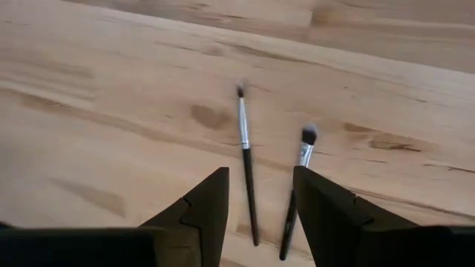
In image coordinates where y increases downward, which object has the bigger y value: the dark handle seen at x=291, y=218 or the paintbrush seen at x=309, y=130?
The dark handle.
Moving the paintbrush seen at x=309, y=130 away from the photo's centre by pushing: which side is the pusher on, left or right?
Left.
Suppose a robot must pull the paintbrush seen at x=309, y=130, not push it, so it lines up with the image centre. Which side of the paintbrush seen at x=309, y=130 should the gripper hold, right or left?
Left.
